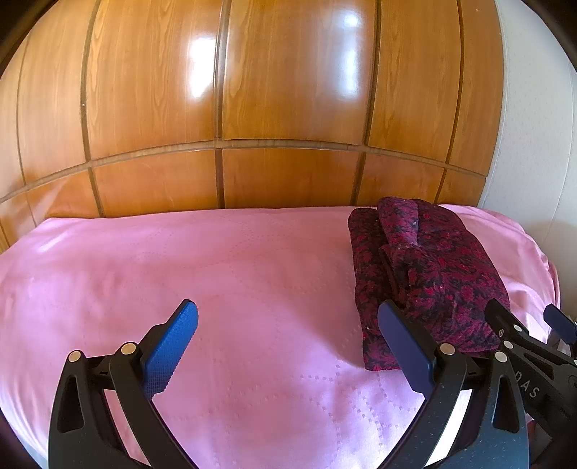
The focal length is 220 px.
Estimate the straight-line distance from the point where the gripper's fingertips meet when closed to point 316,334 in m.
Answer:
0.13

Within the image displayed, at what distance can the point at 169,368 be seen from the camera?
0.235ft

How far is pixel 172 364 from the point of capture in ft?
0.24

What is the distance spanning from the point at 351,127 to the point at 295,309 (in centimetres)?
47.0

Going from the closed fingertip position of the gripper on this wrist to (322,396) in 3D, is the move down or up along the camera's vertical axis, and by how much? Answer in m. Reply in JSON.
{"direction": "down", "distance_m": 0.115}

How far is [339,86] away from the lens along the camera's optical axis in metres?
0.44

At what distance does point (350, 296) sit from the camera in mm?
288

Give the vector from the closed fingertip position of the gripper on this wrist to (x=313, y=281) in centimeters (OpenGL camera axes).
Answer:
(3.5, -2.6, -18.1)

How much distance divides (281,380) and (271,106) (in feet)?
1.69

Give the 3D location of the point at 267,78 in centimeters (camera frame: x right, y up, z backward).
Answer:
(-4.7, 36.2, -40.7)

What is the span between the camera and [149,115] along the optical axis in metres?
0.39

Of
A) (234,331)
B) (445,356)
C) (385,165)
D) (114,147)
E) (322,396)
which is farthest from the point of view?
(385,165)

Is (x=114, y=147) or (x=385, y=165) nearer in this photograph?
(x=114, y=147)

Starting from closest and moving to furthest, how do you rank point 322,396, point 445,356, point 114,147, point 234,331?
point 445,356 < point 322,396 < point 234,331 < point 114,147

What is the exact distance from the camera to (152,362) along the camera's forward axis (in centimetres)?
6.1

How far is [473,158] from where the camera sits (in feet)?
2.03

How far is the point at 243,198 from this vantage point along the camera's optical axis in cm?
56.2

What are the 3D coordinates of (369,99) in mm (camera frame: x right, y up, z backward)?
(210, 361, -468)

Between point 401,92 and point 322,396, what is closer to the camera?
point 322,396

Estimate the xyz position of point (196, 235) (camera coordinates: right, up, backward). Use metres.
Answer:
(-0.176, 0.007, -0.401)

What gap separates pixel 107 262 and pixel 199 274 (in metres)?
0.21

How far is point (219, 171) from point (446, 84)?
29.22 inches

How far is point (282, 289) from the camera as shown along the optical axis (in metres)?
0.30

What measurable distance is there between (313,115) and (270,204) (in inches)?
10.09

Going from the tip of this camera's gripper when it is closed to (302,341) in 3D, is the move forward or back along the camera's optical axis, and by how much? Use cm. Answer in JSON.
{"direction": "forward", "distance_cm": 9.6}

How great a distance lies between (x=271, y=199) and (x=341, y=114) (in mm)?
289

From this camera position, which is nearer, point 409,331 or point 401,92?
point 409,331
